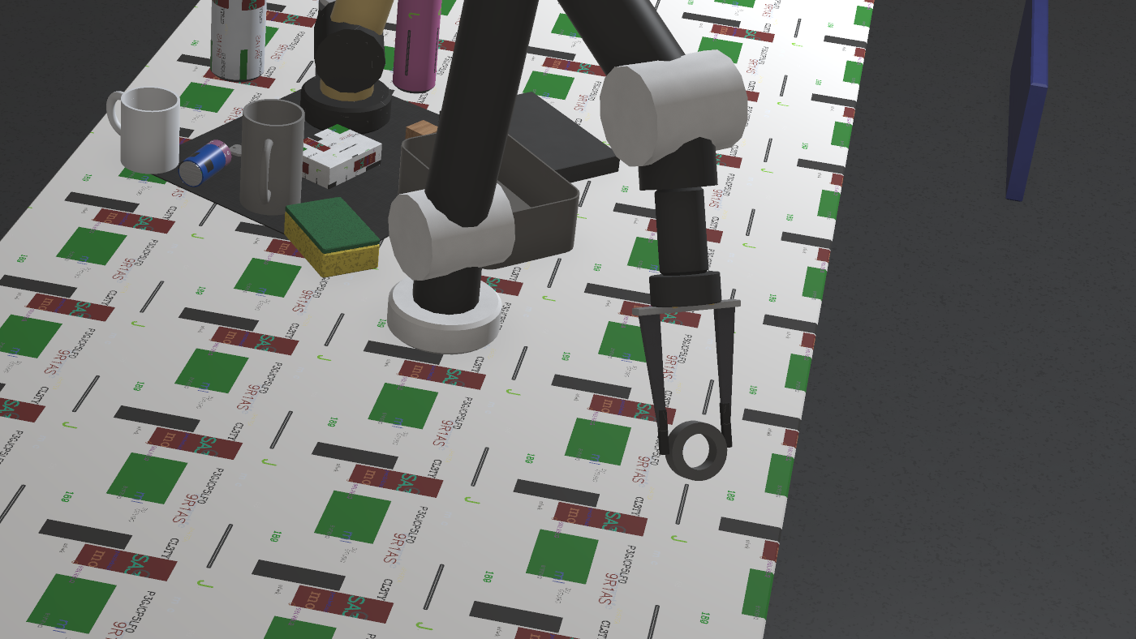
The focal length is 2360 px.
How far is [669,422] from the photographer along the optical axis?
2.33 m

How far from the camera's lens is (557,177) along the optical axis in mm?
2615

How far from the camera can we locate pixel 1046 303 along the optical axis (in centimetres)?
429.3

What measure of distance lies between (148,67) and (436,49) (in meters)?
0.35

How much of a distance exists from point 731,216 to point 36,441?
2.915 feet

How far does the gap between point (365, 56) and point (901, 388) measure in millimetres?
1537

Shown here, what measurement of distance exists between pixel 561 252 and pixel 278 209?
1.037 ft

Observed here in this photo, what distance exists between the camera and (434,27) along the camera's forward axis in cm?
287.1

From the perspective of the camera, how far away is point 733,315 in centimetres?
208.7

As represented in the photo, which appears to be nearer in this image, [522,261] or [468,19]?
[468,19]

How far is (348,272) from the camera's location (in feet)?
8.23

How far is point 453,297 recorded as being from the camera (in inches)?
93.90

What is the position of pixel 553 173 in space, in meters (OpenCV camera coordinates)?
(-0.016, -0.162, 2.619)

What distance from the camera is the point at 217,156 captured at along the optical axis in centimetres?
265.4

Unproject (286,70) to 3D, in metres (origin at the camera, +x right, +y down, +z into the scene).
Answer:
(-0.349, -0.310, 2.931)

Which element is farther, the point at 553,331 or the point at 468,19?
the point at 553,331

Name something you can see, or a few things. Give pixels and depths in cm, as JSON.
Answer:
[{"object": "mug", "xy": [147, 128], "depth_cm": 263.0}, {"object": "box", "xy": [338, 156], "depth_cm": 268.2}]
